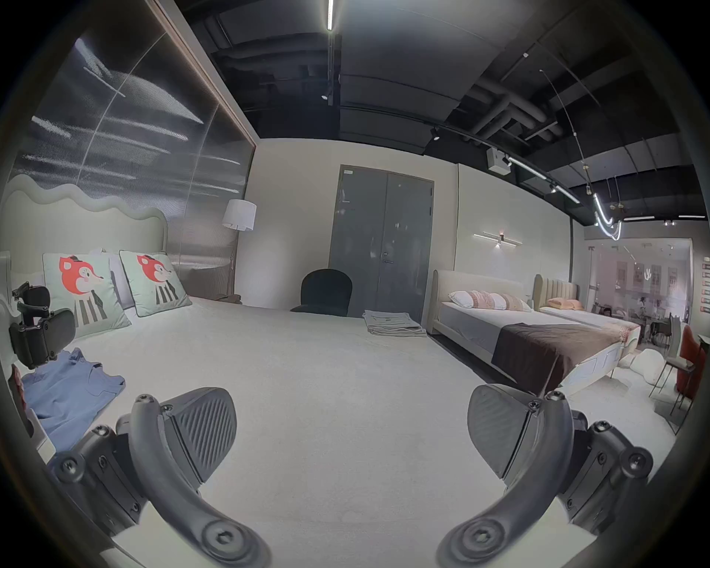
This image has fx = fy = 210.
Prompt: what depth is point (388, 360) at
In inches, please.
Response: It's roughly 28.1in from the lens.

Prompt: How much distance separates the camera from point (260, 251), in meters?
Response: Point (260, 251) sits about 2.683m away.

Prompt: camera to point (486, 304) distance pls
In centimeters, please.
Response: Approximately 240.8cm.

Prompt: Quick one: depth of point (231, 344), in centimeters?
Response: Close to 65.4cm.

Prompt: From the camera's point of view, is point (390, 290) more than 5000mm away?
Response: Nope.

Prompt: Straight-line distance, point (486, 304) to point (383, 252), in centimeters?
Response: approx 158.0cm

